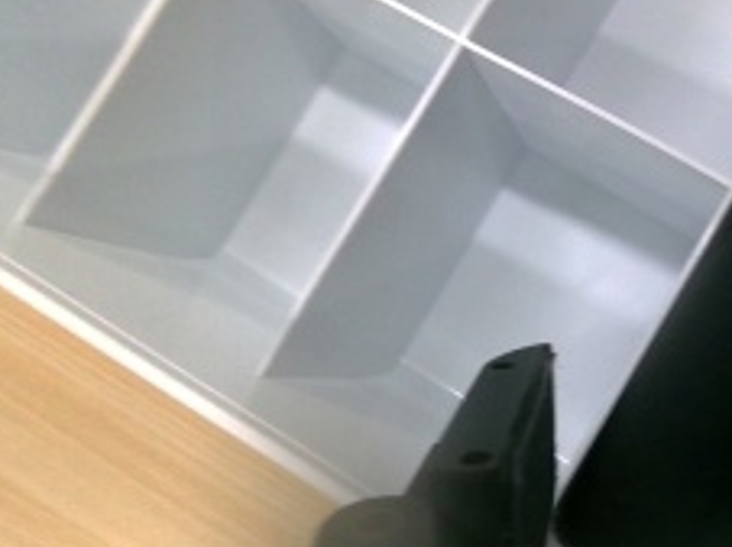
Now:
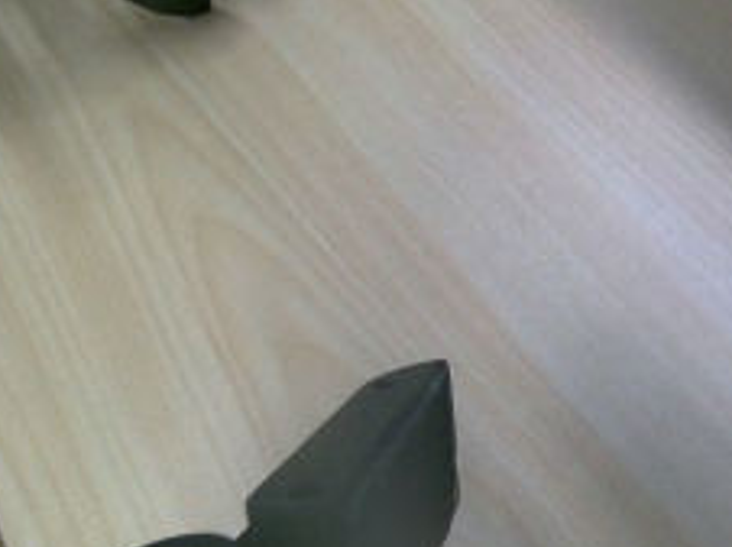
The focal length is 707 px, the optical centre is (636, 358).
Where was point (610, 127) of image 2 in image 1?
[49, 326]
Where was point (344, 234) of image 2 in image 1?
out of view
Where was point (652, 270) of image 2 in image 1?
[105, 421]
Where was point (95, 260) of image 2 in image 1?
out of view
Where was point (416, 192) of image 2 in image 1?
out of view
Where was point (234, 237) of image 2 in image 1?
out of view
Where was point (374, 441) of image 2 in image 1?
on the gripper
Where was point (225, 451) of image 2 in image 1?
out of view
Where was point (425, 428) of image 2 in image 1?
on the gripper
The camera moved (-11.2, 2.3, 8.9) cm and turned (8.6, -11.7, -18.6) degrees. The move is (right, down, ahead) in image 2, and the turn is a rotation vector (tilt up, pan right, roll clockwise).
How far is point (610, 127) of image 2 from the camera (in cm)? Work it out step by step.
Same point in image 1: (49, 326)
Lens distortion: too large to triangulate
Depth: about 14.2 cm
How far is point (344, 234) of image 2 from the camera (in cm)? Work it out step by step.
Same point in image 1: out of view, so can't triangulate
Depth: about 14.9 cm
